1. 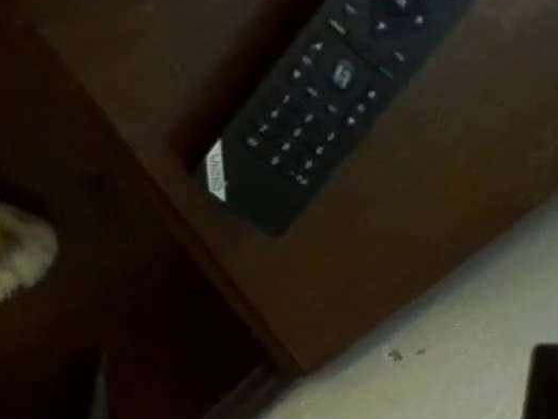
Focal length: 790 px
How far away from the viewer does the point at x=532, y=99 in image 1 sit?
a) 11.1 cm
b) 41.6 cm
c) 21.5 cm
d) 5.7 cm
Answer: b
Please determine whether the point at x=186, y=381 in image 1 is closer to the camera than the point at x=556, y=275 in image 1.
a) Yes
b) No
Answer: b
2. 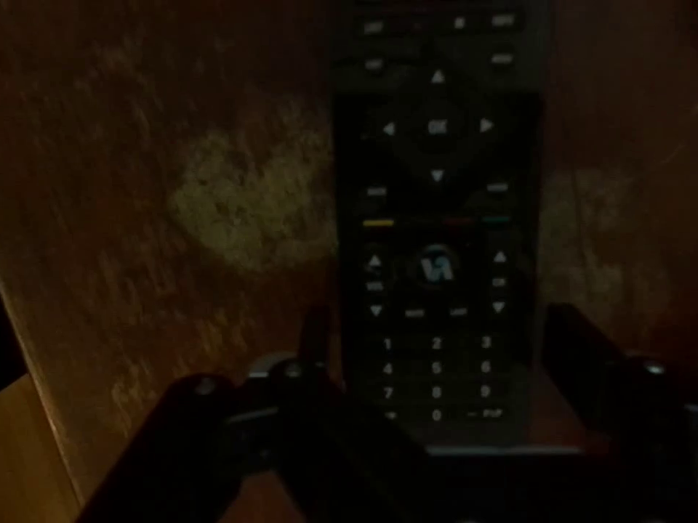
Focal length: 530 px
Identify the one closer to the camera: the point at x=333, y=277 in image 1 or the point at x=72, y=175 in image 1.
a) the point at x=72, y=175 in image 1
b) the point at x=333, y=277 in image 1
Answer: b
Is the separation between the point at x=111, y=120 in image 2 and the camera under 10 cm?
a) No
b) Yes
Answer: a
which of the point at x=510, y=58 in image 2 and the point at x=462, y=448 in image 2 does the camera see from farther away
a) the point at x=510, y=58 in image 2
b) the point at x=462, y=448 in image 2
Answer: b
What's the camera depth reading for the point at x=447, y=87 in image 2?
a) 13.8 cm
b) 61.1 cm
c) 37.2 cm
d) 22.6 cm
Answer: a
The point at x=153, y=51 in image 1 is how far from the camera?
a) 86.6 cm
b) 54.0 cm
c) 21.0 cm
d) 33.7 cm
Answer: d
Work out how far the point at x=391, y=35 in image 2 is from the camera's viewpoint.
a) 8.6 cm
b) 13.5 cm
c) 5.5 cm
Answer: b
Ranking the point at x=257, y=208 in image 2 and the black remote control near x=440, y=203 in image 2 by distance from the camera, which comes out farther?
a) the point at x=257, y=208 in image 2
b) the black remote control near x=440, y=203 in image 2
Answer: a
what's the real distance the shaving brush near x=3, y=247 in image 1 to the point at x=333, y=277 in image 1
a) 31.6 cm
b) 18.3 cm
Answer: b
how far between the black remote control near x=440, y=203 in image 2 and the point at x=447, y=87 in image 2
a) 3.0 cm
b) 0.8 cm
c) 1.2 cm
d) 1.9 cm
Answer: a
